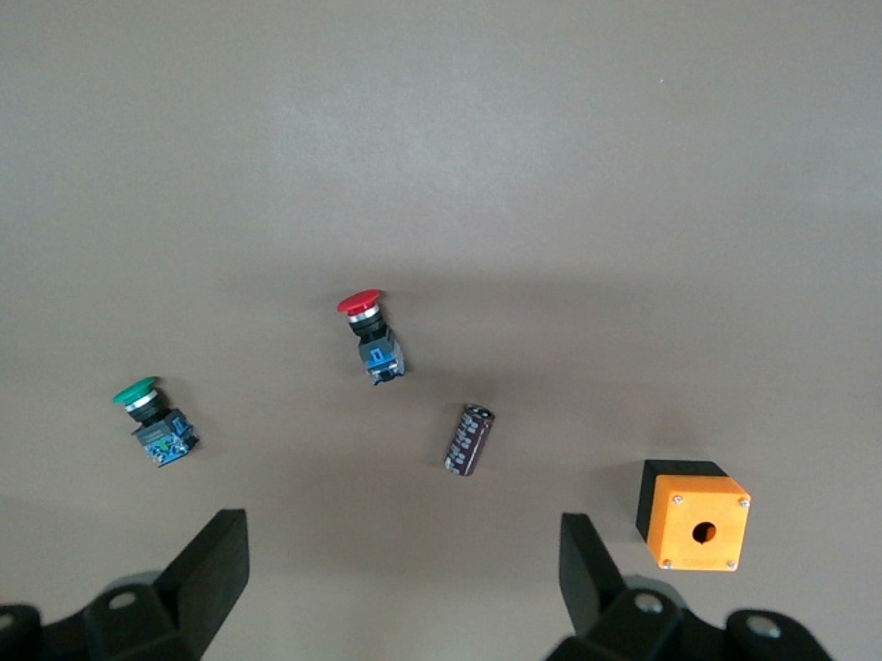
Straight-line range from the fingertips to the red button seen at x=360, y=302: 31 centimeters.
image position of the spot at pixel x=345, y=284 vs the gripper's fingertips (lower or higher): Higher.
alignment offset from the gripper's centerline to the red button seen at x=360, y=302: Left by 6 centimeters, up by 5 centimeters.
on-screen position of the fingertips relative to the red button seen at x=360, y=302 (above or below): Below.
